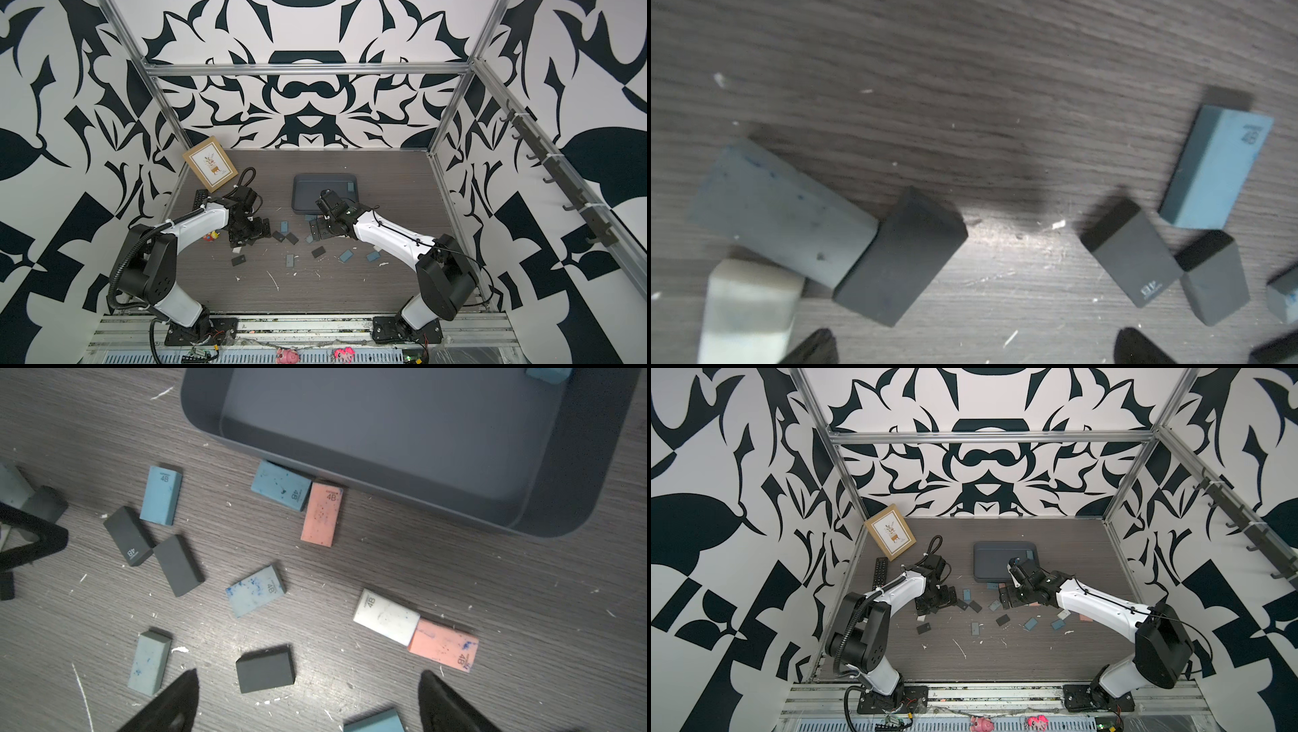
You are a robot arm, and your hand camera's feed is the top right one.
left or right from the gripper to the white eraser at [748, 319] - left
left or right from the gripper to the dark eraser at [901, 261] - left
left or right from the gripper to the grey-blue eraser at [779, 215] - left
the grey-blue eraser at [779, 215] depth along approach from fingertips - 7 mm
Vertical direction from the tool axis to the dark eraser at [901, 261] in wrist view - up
